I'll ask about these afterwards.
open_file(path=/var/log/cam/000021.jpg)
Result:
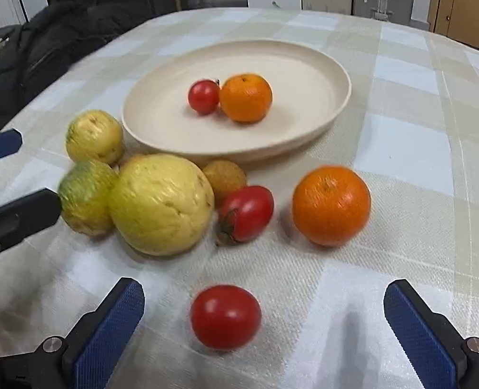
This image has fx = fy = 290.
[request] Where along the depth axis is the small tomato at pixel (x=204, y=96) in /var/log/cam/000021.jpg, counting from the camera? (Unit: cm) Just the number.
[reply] 23.7
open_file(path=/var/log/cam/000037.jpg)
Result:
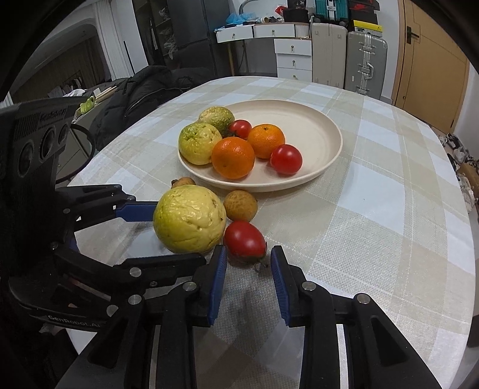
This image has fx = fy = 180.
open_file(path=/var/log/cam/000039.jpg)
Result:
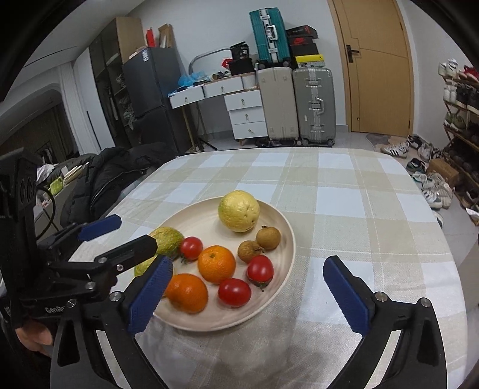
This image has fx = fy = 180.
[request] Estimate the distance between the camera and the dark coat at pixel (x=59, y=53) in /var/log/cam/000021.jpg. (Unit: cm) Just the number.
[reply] 64.1
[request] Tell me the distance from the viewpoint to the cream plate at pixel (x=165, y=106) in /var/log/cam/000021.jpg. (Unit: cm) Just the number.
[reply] 27.5
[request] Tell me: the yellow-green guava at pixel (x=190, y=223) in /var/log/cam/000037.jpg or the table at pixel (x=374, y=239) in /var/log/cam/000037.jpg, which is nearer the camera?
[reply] yellow-green guava
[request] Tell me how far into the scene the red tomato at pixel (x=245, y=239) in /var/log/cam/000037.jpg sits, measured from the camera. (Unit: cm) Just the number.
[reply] 11.8
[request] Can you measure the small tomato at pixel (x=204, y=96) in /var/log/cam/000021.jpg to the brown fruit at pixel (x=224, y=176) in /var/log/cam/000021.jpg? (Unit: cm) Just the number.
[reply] 10.1
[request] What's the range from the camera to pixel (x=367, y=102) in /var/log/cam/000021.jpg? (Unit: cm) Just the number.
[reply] 24.6
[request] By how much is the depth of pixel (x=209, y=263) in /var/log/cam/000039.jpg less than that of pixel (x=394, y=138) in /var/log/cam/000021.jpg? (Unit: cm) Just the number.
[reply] 2.8
